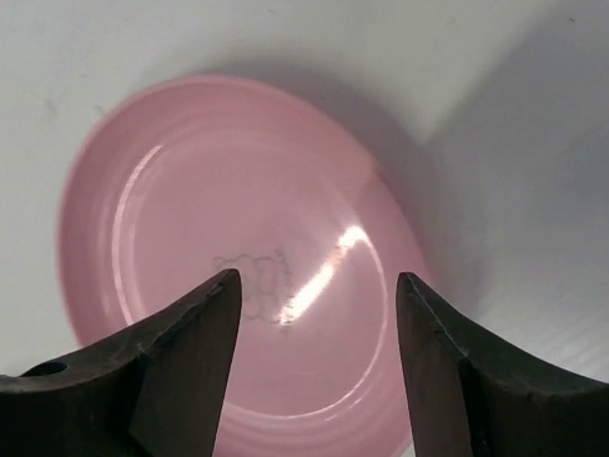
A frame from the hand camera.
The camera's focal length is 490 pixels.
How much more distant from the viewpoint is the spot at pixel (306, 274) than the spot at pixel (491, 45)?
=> 0.053 m
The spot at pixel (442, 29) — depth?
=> 0.181 m
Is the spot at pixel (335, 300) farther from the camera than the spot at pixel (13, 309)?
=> No
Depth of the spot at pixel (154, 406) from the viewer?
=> 0.083 m
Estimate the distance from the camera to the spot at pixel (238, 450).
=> 0.268 m
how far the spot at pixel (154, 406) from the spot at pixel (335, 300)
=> 0.147 m
